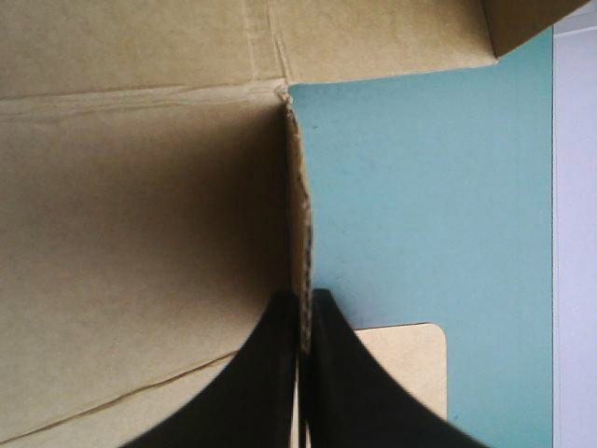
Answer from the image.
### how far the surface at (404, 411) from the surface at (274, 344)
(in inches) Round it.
Approx. 1 in.

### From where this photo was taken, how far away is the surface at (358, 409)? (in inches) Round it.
Approx. 3 in.

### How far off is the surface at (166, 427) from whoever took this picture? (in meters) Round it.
Approx. 0.06 m.

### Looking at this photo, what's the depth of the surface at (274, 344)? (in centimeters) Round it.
Approx. 9 cm.

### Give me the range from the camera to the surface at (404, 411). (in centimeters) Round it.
Approx. 7 cm.

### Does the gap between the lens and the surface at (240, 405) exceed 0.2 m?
No.

